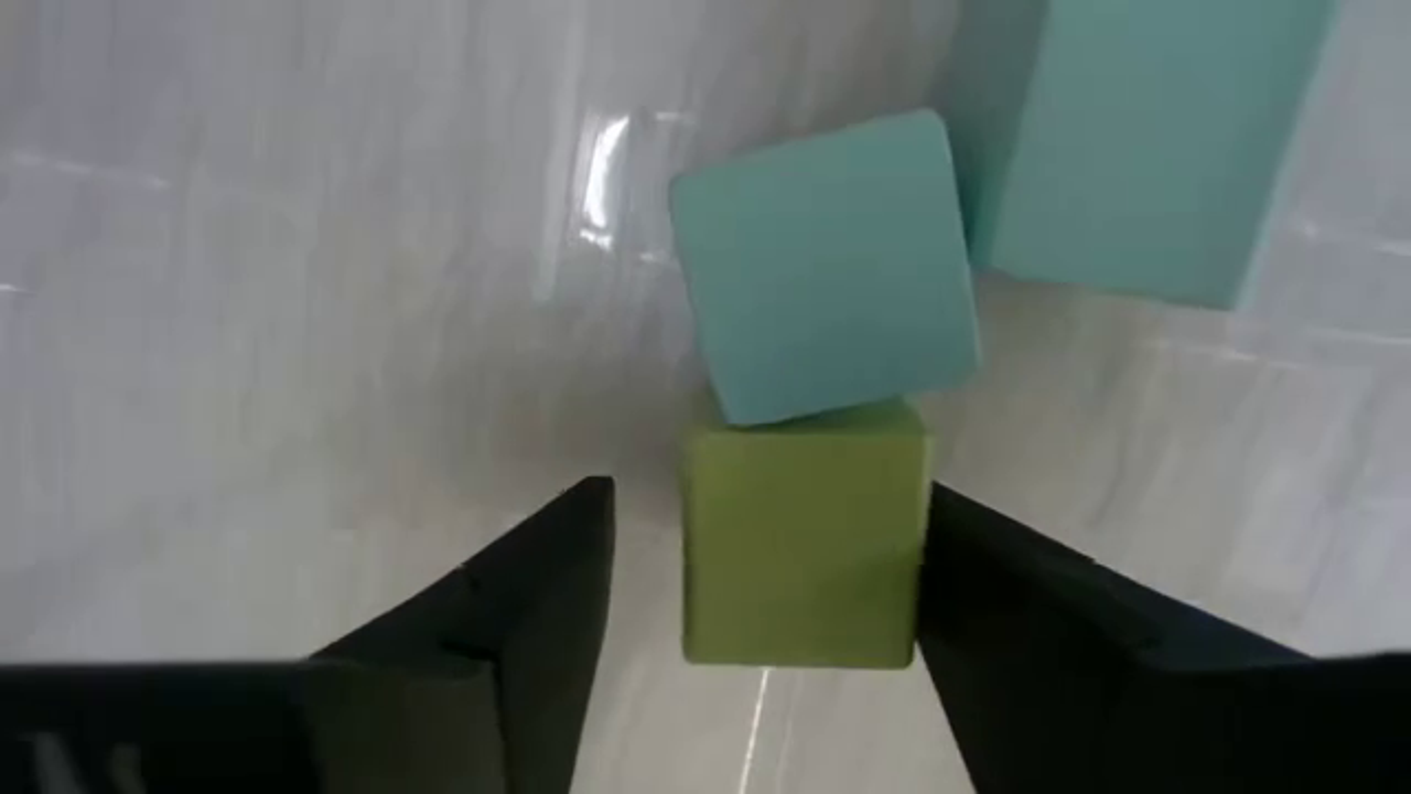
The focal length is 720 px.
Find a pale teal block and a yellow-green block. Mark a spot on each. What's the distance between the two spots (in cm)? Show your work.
Pale teal block: pixel (821, 239), depth ≈ 8.3 cm
Yellow-green block: pixel (805, 488), depth ≈ 8.5 cm
Difference across the image ≈ 2.9 cm
Depth difference = 8.5 - 8.3 = 0.2 cm
Distance = √(difference across the image² + depth difference²) = √(2.9² + 0.2²) = 2.9 cm
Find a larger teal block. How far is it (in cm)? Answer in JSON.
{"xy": [1118, 100], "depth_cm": 8.0}
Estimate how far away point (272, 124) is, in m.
0.112
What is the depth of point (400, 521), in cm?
12.5
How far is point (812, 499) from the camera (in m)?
0.085
